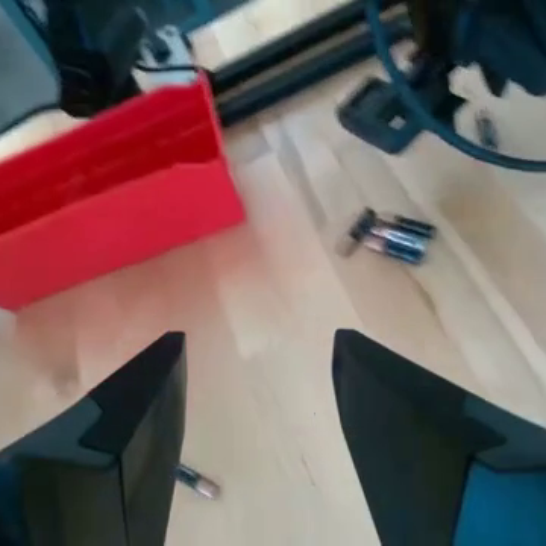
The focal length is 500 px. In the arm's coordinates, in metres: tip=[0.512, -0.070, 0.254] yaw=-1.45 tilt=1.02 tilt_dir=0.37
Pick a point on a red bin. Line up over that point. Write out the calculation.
Red bin: at (119, 191)
Spot straight below the gripper: (387, 518)
Offset right in the image ≈ -0.144 m
Offset up in the image ≈ 0.216 m
Image right, in the arm's axes = (cos(yaw), sin(yaw)) = (cos(-1.45), sin(-1.45)) = (0.121, -0.993)
Image up, in the arm's axes = (-sin(yaw), cos(yaw)) = (0.993, 0.121)
Move = offset right * image right + offset up * image up = -0.144 * (0.121, -0.993) + 0.216 * (0.993, 0.121) = (0.197, 0.169) m
New position = tip + move = (0.512, -0.070) + (0.197, 0.169) = (0.709, 0.099) m
Length of the move = sqrt(0.197^2 + 0.169^2) = 0.260 m
Lined up before moving (within 0.02 m)? 0.260 >= 0.02, so no
